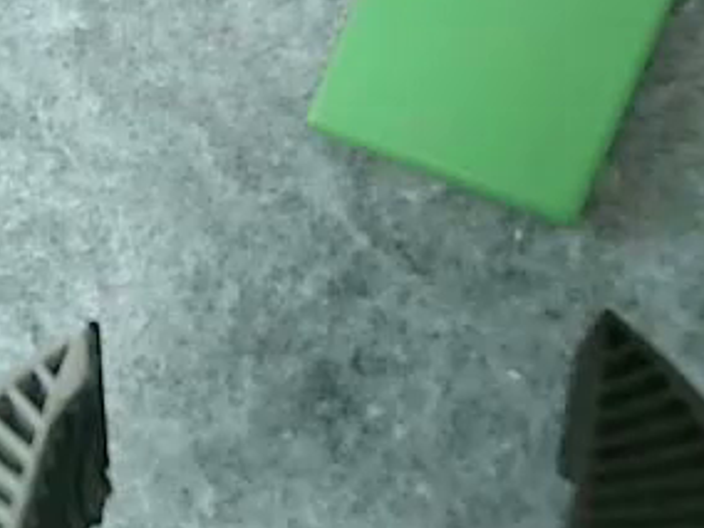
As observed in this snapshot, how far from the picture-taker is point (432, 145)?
0.125 metres

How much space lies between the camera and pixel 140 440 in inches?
5.39

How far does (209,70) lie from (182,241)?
0.022 metres

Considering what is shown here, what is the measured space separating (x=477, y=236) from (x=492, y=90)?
0.059 ft

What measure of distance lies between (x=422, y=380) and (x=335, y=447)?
13mm

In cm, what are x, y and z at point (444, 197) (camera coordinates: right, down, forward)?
(1.1, -0.8, 13.5)

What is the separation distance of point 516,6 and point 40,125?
62mm

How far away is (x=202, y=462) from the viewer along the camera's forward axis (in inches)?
5.34

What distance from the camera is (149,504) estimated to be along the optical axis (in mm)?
136

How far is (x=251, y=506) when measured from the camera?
5.30 inches

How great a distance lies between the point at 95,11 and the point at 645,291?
76 mm

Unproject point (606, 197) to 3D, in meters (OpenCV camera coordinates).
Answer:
(0.028, -0.008, 0.133)

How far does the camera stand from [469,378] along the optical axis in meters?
0.133

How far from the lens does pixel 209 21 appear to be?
0.143 metres

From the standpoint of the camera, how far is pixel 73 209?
0.468 feet

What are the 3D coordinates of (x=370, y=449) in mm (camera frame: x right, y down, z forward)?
(2, 21, 134)

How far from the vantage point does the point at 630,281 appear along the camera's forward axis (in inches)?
5.24

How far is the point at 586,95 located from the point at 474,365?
3.3 centimetres
